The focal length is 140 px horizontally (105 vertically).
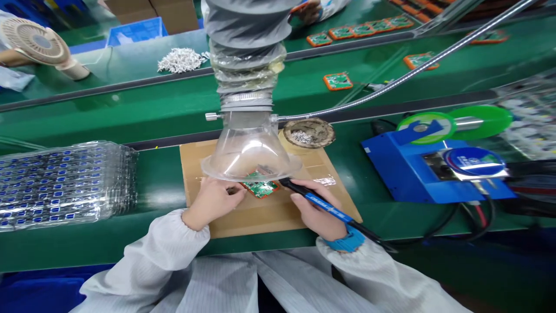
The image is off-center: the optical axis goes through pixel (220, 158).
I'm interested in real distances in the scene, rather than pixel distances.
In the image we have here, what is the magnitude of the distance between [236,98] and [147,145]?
32.2 centimetres

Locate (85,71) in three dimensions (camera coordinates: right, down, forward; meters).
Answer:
(-0.558, -0.477, 0.571)

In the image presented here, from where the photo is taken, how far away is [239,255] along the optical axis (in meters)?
0.314

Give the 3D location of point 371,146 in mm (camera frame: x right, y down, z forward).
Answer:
(352, -38, 321)

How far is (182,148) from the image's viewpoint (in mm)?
385

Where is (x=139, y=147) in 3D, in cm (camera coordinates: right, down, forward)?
(-23.6, -4.6, 40.3)

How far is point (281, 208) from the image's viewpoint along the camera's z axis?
307 mm

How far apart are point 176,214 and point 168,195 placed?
8.54 inches

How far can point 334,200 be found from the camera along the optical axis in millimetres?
229

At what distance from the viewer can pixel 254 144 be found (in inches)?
8.71

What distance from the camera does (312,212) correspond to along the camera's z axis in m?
0.236

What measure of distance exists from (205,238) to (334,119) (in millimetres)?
561

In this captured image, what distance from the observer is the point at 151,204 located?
1.285 ft

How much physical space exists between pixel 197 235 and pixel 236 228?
106 millimetres

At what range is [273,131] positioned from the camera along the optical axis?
0.741ft

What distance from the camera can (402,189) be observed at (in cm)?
28.4

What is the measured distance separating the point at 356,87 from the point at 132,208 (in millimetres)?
777
